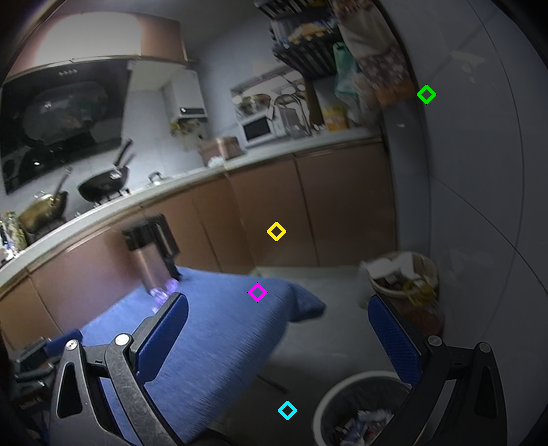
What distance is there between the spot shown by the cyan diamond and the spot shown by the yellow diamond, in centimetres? 93.3
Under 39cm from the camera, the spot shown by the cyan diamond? No
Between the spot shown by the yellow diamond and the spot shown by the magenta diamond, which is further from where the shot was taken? spot shown by the yellow diamond
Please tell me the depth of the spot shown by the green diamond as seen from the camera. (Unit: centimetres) 39.2
